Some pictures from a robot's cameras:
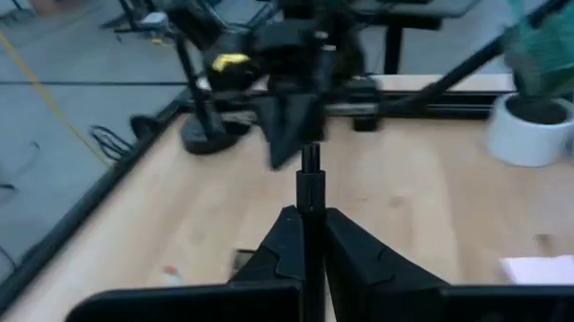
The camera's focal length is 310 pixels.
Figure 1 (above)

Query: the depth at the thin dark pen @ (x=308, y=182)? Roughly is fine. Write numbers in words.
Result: One hundred one millimetres.
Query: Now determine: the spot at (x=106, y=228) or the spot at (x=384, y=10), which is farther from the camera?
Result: The spot at (x=384, y=10).
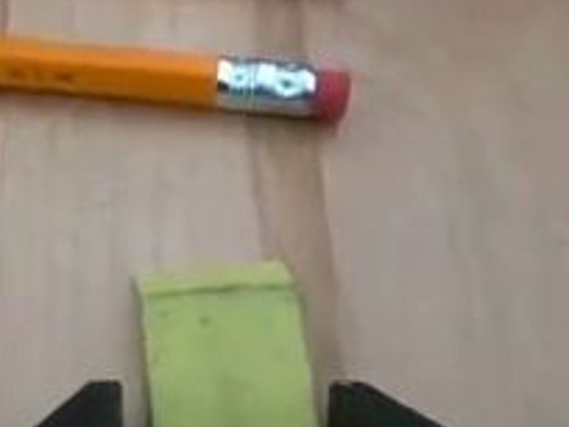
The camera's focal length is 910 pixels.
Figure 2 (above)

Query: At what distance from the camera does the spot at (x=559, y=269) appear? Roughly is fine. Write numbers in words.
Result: One hundred twenty-four millimetres.
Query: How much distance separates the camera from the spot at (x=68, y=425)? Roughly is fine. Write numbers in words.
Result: Eighty-seven millimetres.
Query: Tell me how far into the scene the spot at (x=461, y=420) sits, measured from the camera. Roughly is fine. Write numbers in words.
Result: One hundred nine millimetres.
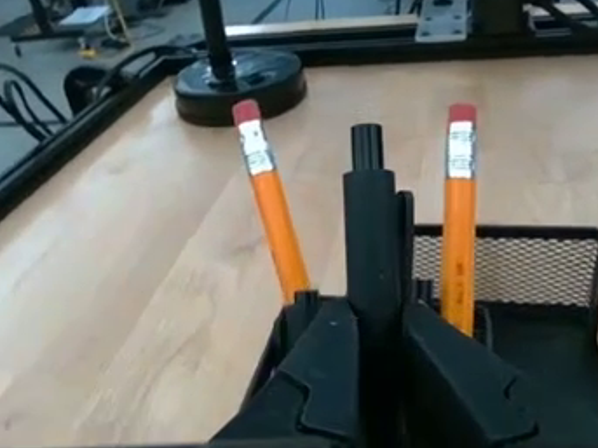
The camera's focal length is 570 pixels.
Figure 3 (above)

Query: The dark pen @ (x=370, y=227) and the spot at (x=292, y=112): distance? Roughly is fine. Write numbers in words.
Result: Four hundred twenty-one millimetres.
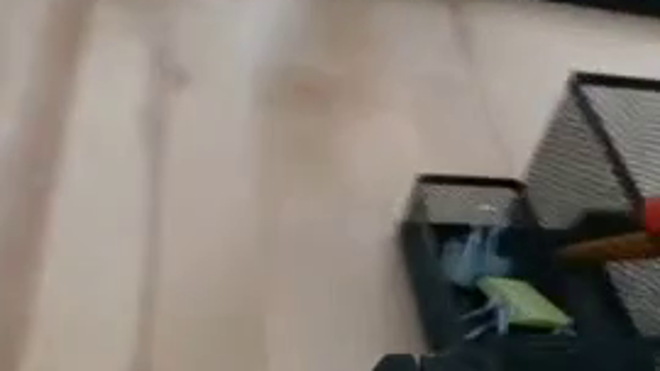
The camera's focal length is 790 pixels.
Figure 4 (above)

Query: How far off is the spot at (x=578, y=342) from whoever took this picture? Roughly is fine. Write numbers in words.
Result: Three hundred two millimetres.
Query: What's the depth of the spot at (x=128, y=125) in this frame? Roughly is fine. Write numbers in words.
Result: Three hundred eighty millimetres.
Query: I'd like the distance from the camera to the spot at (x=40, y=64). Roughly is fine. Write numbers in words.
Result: Three hundred ninety-eight millimetres.
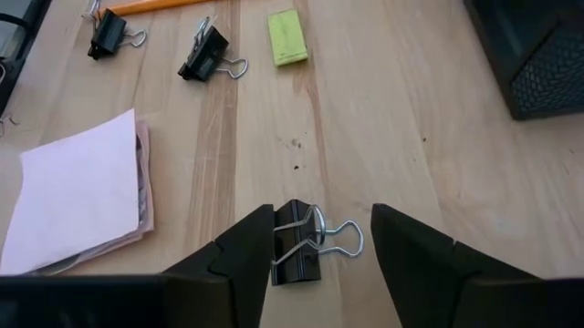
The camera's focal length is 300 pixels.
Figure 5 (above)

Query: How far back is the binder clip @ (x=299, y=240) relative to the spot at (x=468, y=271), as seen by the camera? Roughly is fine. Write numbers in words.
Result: Seventy-two millimetres.
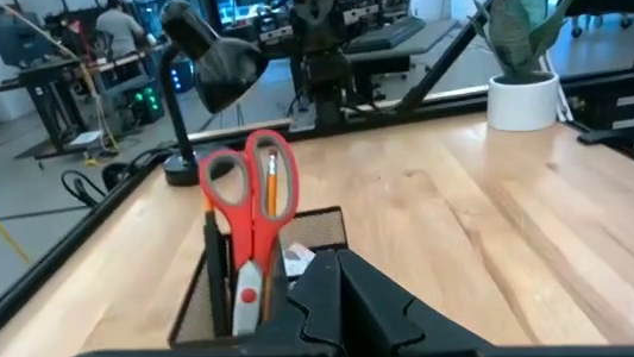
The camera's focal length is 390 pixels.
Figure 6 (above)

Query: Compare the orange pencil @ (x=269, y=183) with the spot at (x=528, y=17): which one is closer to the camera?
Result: The orange pencil @ (x=269, y=183).
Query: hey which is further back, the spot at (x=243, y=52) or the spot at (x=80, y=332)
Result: The spot at (x=243, y=52).
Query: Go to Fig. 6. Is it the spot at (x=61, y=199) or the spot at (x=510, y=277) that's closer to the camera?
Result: The spot at (x=510, y=277).
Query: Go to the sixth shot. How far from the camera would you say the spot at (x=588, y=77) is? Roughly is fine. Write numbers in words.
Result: Seven hundred fifty millimetres.
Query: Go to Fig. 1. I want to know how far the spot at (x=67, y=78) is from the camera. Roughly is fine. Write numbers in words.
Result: Three thousand two hundred fifty-eight millimetres.
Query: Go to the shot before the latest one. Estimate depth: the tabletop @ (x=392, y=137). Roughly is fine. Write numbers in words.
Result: One hundred forty-seven millimetres.
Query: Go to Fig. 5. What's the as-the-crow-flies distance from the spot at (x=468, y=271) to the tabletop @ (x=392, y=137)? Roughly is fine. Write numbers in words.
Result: Ninety-seven millimetres.
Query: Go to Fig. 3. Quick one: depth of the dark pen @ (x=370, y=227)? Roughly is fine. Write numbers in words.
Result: One hundred four millimetres.
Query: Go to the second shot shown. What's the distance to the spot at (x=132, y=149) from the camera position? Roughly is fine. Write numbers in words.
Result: One hundred fifteen millimetres.
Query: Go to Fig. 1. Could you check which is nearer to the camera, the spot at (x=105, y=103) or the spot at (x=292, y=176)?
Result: The spot at (x=292, y=176).
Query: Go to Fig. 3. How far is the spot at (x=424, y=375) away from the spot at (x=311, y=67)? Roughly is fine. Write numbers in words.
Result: Five hundred fifty-eight millimetres.
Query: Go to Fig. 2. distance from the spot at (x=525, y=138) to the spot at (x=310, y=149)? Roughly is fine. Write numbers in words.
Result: Thirty-three millimetres.
